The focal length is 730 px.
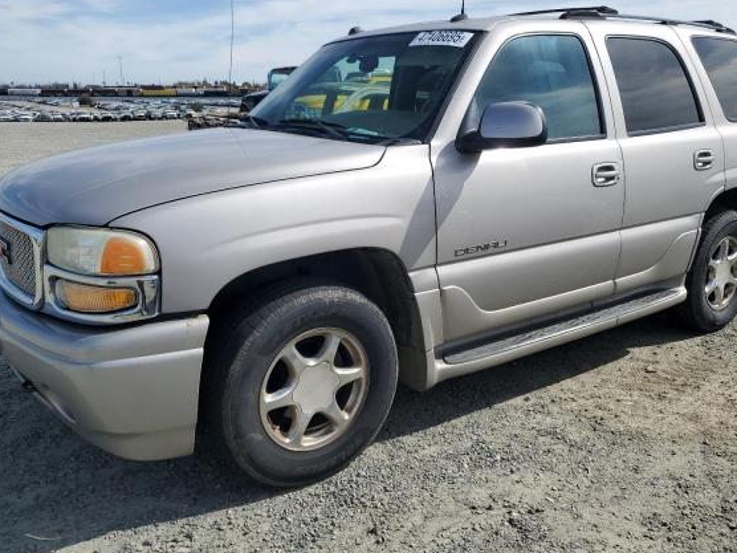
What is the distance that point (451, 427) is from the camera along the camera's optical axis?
3532 mm

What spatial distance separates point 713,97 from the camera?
4464mm

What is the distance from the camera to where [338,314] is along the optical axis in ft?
9.50

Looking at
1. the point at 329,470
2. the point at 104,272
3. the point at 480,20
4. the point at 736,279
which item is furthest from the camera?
the point at 736,279

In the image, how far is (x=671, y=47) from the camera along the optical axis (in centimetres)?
434

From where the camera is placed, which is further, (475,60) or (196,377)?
(475,60)

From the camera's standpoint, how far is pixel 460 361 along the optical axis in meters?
3.30

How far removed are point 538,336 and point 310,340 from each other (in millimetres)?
1233

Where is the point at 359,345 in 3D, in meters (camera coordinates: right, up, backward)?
(-0.04, -0.28, -3.03)

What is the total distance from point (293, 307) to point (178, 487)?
0.94 metres

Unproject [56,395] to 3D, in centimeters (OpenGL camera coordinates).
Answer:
(-112, -43, -268)

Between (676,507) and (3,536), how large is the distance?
8.31ft

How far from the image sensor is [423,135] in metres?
3.18

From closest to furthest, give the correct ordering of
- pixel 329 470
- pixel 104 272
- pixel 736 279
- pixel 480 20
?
1. pixel 104 272
2. pixel 329 470
3. pixel 480 20
4. pixel 736 279

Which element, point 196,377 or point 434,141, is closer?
point 196,377

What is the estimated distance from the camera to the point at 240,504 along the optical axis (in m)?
2.92

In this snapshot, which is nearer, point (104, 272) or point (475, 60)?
point (104, 272)

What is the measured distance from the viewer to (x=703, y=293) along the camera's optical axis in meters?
4.64

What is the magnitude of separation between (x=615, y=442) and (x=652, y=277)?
1.25 meters

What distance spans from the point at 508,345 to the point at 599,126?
1259 millimetres

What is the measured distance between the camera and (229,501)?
9.64 ft

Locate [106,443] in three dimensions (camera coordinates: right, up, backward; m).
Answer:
(-0.93, -0.60, -2.65)

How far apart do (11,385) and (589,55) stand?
352 centimetres
